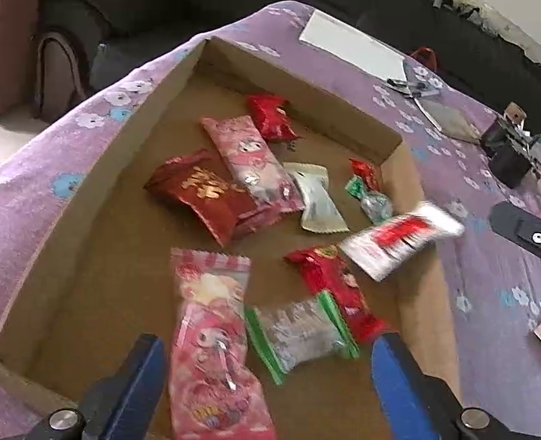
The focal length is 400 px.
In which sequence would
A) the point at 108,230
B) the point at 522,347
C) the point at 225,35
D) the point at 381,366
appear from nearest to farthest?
the point at 381,366
the point at 108,230
the point at 522,347
the point at 225,35

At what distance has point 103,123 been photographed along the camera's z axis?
249 mm

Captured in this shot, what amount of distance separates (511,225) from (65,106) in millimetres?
1392

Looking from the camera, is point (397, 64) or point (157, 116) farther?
point (397, 64)

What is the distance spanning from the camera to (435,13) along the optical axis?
52.74 inches

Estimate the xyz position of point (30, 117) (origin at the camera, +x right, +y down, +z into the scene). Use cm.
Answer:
(-88.5, -38.7, 123.9)

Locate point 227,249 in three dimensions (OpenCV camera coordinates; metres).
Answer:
(-0.024, 0.016, 0.217)

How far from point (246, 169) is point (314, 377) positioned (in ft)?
0.431

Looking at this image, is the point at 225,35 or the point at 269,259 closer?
the point at 269,259

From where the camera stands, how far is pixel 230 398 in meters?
0.150

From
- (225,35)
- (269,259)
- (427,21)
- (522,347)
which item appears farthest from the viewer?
(427,21)

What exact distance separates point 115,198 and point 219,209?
0.059 m

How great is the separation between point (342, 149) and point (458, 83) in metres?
1.364

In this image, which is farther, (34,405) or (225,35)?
(225,35)

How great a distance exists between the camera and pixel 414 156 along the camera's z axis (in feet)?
1.375

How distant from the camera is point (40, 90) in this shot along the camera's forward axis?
1196 millimetres

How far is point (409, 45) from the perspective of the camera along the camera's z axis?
1375 mm

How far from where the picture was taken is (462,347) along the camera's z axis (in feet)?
0.830

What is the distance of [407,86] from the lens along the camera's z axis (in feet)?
1.914

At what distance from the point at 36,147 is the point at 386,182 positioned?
28.2cm

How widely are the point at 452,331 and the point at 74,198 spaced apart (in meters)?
0.207

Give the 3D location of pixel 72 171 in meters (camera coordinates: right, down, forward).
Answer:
(-0.115, -0.029, 0.210)

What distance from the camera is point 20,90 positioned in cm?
118.2
